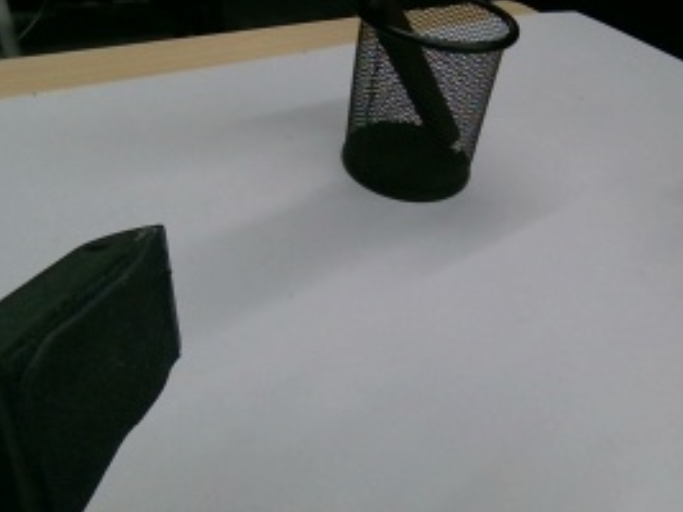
range to the cup at (420, 90) - 11.1 inches
sensor-to-spot at pixel (402, 341) distance - 9.9 inches
the spot at pixel (482, 418) to the cup at (420, 90) dist - 6.4 inches
